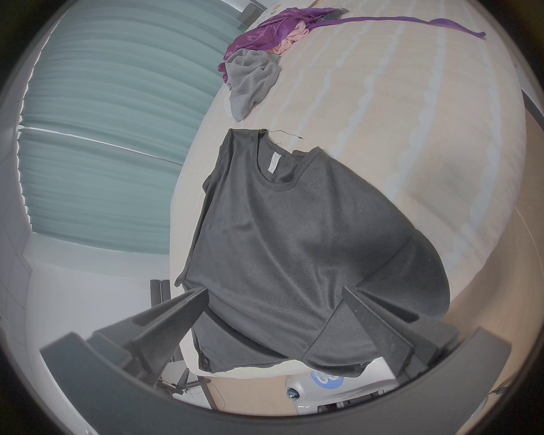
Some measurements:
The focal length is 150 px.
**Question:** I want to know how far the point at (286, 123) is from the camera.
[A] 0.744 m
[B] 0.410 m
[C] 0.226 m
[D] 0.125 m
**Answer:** [C] 0.226 m

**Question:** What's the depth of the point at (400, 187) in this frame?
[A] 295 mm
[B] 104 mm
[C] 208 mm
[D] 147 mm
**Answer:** [B] 104 mm

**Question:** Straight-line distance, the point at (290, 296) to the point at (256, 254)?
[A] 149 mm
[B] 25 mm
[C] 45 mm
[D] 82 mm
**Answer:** [D] 82 mm

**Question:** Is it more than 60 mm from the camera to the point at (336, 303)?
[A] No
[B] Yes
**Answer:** [B] Yes

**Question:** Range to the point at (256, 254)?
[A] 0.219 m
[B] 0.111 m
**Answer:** [A] 0.219 m

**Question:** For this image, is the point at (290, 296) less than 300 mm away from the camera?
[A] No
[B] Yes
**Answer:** [B] Yes

